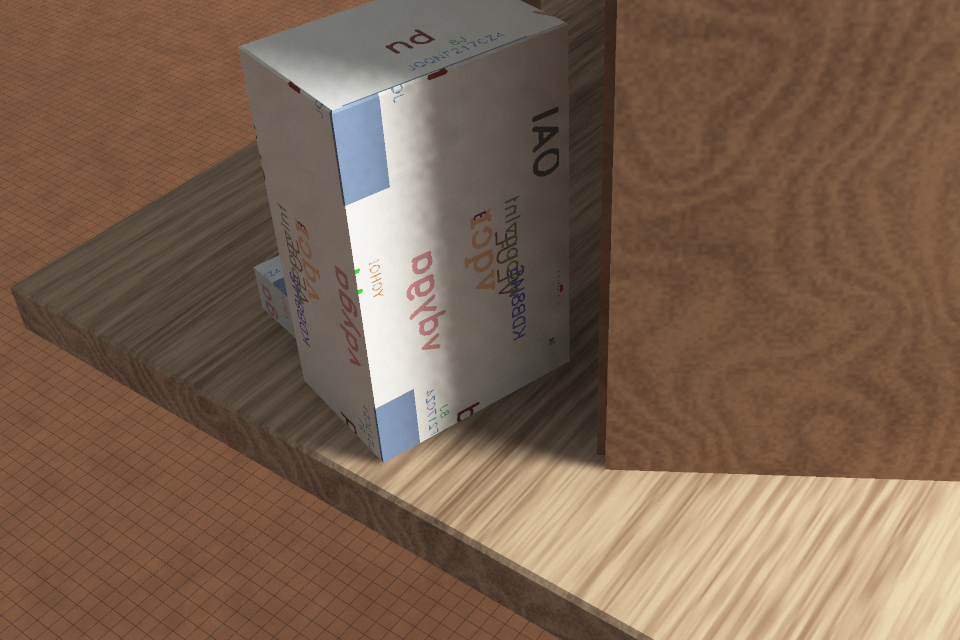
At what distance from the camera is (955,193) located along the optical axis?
1.190ft

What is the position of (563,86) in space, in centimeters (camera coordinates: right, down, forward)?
(3.1, -8.6, 42.1)

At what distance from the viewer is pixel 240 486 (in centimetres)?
171.7

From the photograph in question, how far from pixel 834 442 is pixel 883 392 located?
0.098 feet

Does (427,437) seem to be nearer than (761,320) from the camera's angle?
No

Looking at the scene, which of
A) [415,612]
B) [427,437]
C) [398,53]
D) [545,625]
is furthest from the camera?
[415,612]

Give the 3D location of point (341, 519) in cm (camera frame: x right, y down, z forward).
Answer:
(-20.1, 28.9, 165.6)

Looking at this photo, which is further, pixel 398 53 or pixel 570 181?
pixel 570 181

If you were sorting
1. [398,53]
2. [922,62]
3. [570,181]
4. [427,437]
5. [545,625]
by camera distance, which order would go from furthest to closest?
[570,181]
[427,437]
[545,625]
[398,53]
[922,62]

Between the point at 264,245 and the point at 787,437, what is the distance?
289mm

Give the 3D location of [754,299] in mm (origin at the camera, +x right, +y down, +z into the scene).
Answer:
(95, -7, 397)

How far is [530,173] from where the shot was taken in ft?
1.422

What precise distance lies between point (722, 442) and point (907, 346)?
7.8 centimetres

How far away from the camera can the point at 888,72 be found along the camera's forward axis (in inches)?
13.36

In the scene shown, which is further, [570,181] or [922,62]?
[570,181]

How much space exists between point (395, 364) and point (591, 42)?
15.30 inches

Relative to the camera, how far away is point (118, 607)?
155.4 cm

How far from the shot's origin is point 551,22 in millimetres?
408

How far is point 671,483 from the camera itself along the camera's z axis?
44.9 cm

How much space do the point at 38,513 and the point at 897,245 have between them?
156.9 centimetres

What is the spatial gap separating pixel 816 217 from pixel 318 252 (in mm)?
178

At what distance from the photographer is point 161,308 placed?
55.4 centimetres

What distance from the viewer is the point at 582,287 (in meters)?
0.550
